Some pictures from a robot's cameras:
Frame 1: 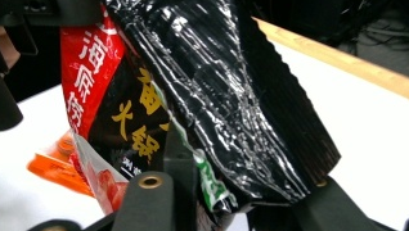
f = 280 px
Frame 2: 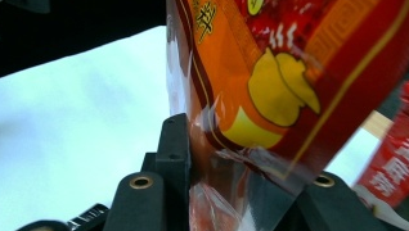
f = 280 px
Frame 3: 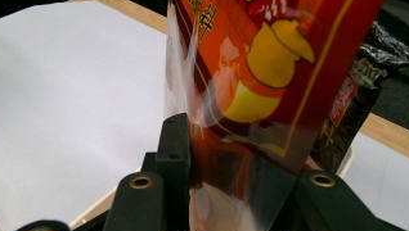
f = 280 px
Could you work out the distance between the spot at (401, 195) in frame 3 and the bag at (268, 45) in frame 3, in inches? 13.8 in.
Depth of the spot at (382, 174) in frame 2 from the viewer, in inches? 9.8 in.
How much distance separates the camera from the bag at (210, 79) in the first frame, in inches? 2.9 in.
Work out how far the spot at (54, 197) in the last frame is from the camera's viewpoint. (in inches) 11.3 in.
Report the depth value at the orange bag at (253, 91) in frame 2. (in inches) 2.2 in.
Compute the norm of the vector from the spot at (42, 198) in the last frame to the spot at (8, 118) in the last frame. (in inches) 5.6 in.
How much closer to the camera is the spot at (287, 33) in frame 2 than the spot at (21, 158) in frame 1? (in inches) 12.5 in.
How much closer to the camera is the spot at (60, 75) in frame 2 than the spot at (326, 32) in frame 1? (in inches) 42.5 in.
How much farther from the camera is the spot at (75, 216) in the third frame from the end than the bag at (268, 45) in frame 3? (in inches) 9.8 in.
